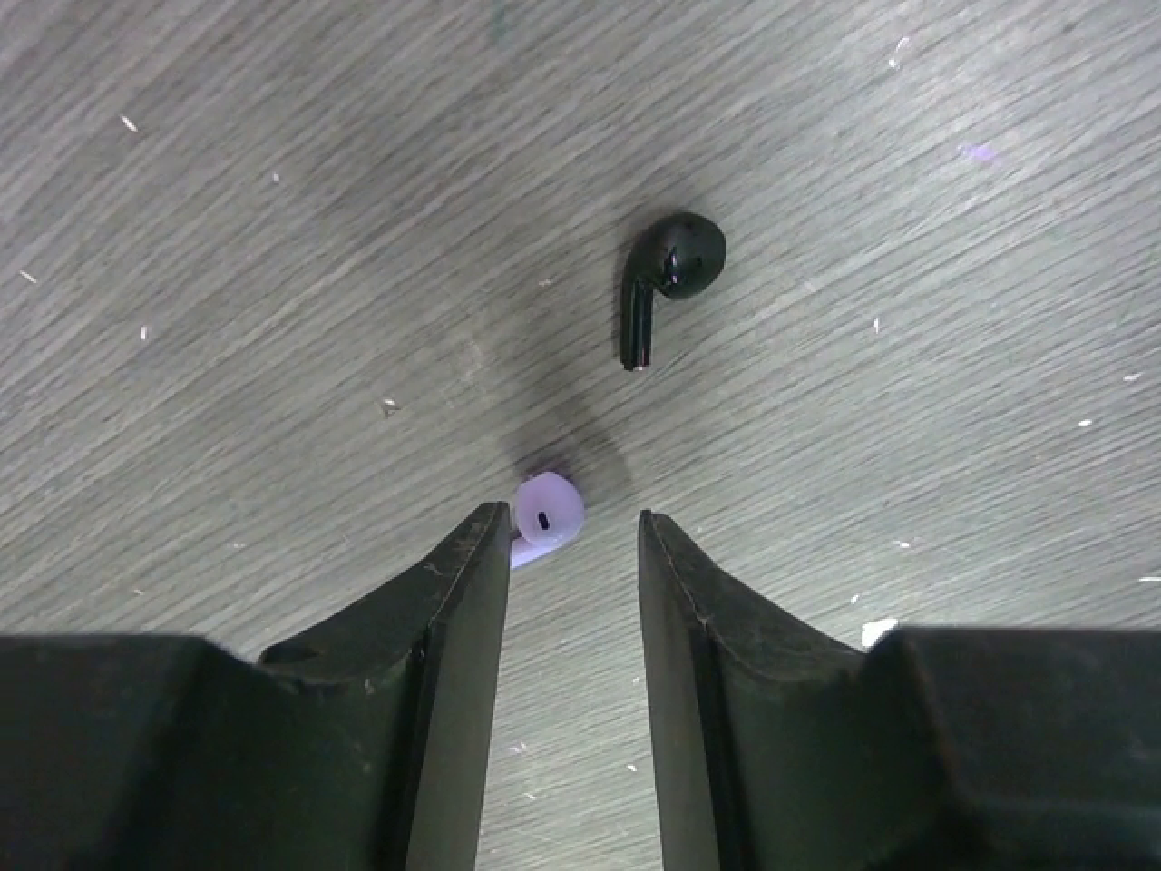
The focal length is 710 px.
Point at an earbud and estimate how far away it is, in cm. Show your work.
Position in the image: (675, 262)
Endpoints: (622, 329), (706, 220)
Size in pixels = √((706 − 622)² + (329 − 220)²) = 138 px
Real size ≈ 2.6 cm
Depth = focal length × real size ÷ size in pixels = 710 × 2.6 ÷ 138 = 13.4 cm
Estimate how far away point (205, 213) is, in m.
0.137
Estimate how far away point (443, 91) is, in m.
0.124
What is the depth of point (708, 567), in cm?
10.7
